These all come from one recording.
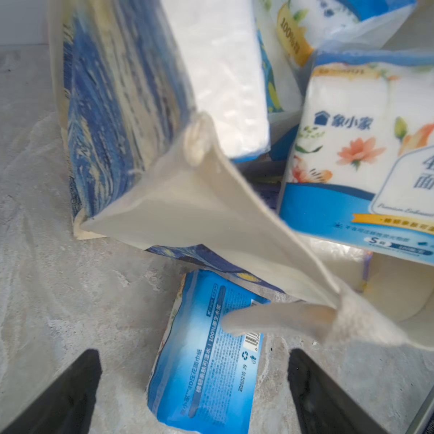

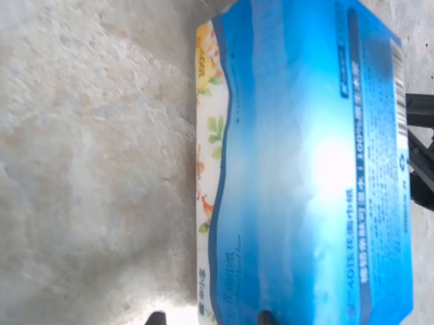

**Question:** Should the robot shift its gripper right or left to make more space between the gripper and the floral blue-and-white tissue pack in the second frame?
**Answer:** left

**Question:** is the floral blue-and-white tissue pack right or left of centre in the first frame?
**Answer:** right

